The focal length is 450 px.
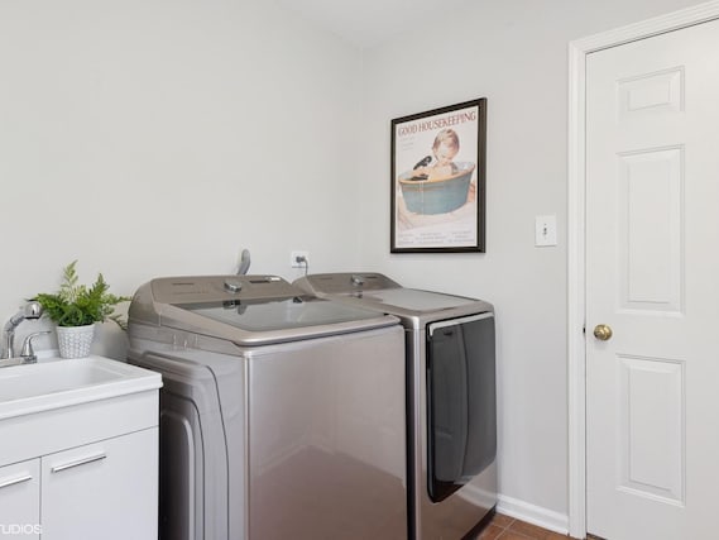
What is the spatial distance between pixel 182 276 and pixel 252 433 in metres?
0.89

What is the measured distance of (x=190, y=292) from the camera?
166 cm

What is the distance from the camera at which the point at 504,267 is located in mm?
2230

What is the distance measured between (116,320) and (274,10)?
1718 mm

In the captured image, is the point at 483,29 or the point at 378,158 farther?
the point at 378,158

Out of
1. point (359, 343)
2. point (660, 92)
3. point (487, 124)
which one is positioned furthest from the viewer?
point (487, 124)

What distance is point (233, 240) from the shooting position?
6.97 feet

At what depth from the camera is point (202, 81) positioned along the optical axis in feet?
6.54

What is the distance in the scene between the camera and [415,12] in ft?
7.97

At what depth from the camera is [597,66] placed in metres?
1.99

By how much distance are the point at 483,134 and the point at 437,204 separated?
412mm

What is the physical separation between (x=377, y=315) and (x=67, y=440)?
1015 millimetres

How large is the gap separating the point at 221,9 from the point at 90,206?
112cm

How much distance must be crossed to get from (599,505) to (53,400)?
210 centimetres

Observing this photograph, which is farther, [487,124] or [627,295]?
[487,124]

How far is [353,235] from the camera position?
9.12 ft

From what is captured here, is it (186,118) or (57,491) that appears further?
(186,118)

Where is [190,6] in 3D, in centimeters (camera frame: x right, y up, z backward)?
(-74, 114, -194)

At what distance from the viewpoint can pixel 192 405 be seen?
1.37 m

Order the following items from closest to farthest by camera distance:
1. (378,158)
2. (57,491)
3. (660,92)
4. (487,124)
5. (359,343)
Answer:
(57,491), (359,343), (660,92), (487,124), (378,158)

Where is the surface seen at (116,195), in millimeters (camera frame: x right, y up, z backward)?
(-939, 288, -1718)

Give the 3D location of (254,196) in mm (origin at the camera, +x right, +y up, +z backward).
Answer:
(-519, 362, -2218)

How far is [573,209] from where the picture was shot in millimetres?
2020
